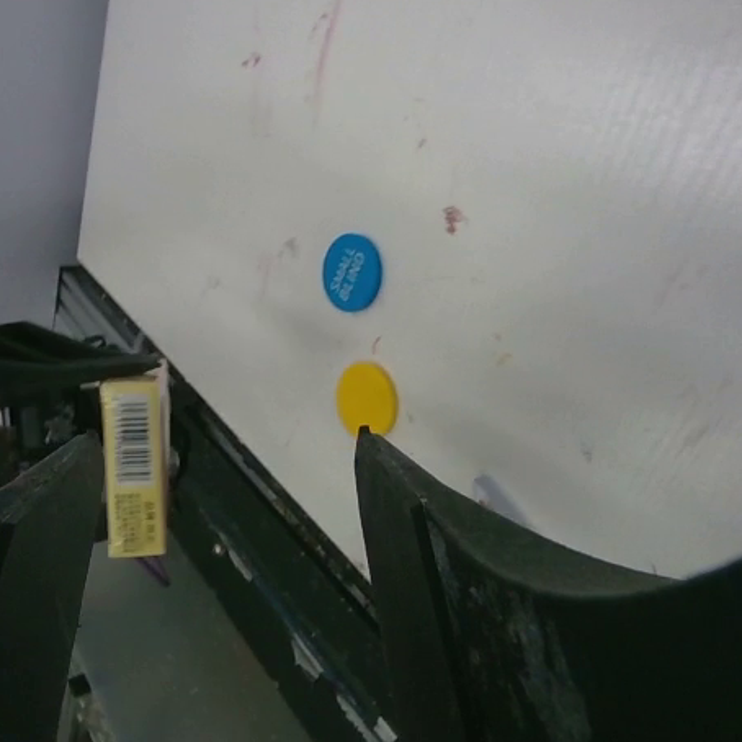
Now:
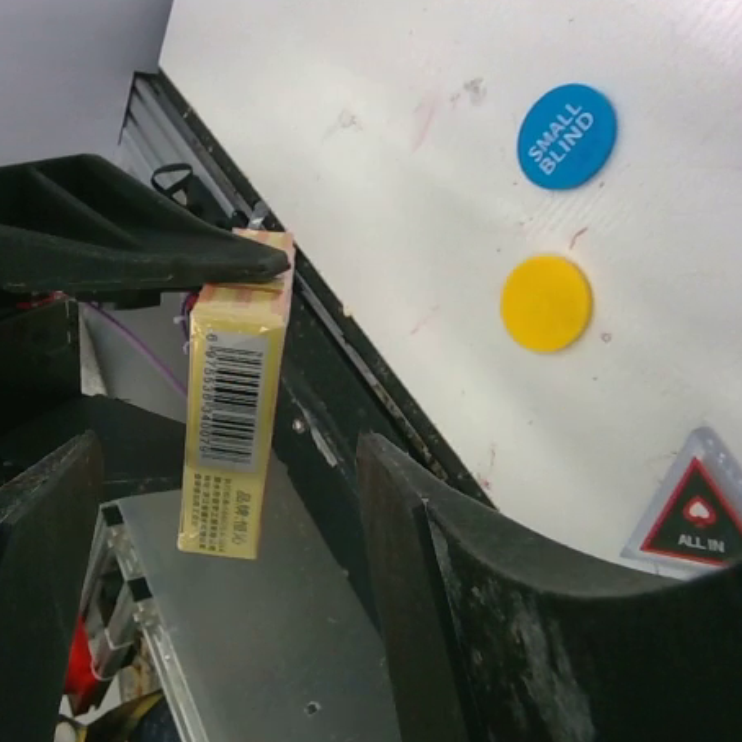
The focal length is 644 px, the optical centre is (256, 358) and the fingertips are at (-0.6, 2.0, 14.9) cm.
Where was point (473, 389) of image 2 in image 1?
[337, 484]
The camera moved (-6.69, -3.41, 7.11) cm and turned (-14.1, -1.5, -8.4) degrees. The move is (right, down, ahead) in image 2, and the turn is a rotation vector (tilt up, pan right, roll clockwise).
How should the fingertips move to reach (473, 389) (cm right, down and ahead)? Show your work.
Same point in image 1: (337, 484)
Lens distortion: small
Corrected for the turn = (337, 484) rotated by (14.1, 1.5, 8.4) degrees = (345, 336)
Parallax in x = 345 - 473 = -128 px
Pixels from centre = 345 - 256 = 89 px
Depth = (focal length · move right - pixels from centre · move ahead) / parallax = (644 · (-6.69) - 89 · 7.11) / (-128) = (-4308.36 - 632.79) / (-128) = -4941.15 / (-128) = 38.6 cm
Right of the camera = (x - centre x) · depth / focal length = (473 - 256) · 38.6 / 644 = 13.0 cm
Down from the camera = (y - centre y) · depth / focal length = (389 - 358) · 38.6 / 644 = 1.9 cm
Offset = (right, down, depth) - fingertips = (13.0, 1.9, 38.6) - (-0.6, 2.0, 14.9) = (13.6, -0.1, 23.7) cm
Is that point where the fingertips would close? no
